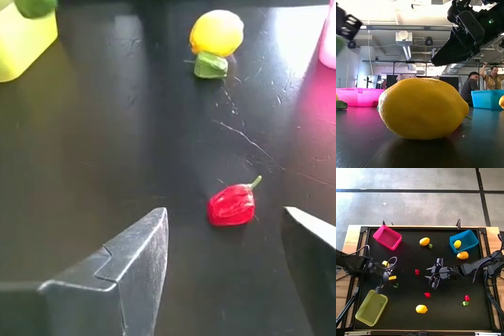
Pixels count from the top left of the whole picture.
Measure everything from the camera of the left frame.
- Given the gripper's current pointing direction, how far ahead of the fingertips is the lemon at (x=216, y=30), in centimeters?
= 26.5
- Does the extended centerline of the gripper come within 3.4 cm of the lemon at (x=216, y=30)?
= Nope.
